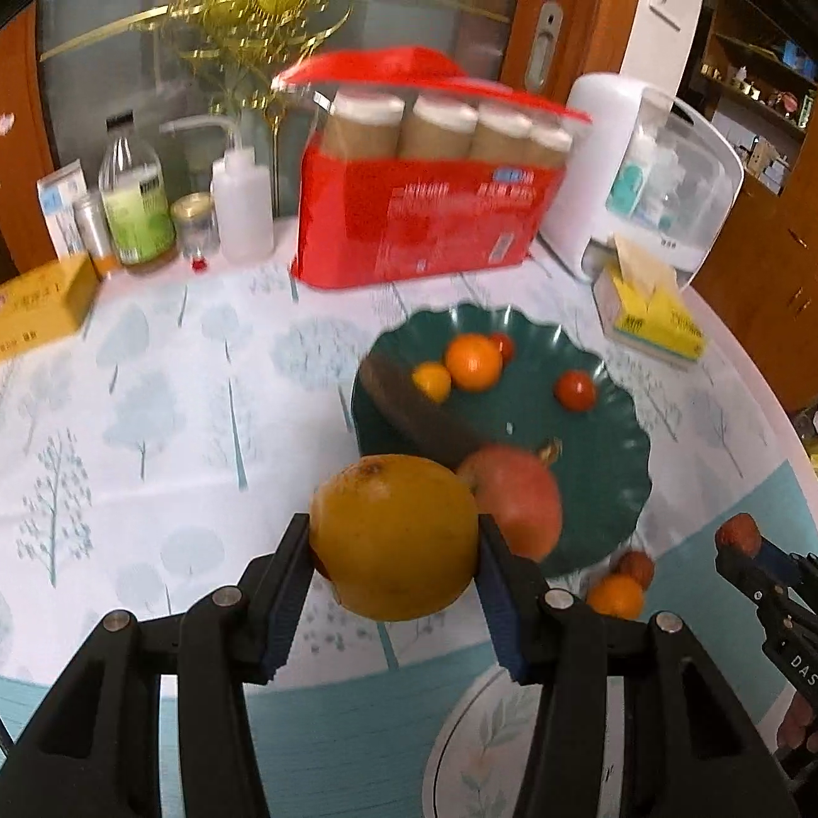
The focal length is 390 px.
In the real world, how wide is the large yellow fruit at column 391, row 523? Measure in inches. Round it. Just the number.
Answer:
2
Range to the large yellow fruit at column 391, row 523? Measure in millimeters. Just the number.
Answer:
94
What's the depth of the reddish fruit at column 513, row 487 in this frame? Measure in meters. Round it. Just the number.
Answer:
0.18
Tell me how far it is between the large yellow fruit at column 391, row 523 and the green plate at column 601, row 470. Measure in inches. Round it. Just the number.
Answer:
10
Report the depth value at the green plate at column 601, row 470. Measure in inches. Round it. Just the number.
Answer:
11
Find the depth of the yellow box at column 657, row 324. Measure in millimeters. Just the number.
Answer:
343
